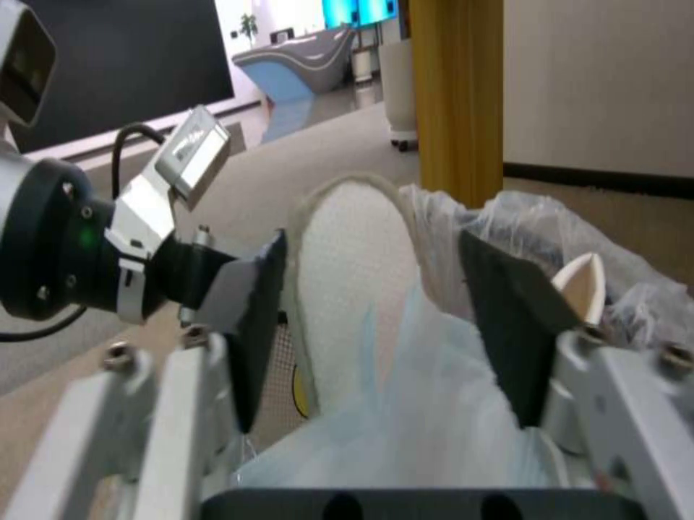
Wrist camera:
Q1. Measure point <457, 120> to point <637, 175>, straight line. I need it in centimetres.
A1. 65.5

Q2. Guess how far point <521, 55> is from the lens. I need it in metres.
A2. 1.343

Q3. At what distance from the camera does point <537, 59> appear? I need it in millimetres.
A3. 1301

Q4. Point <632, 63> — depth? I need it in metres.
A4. 1.093

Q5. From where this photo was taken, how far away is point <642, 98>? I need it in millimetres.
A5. 1097

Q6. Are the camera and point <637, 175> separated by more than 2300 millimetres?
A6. no

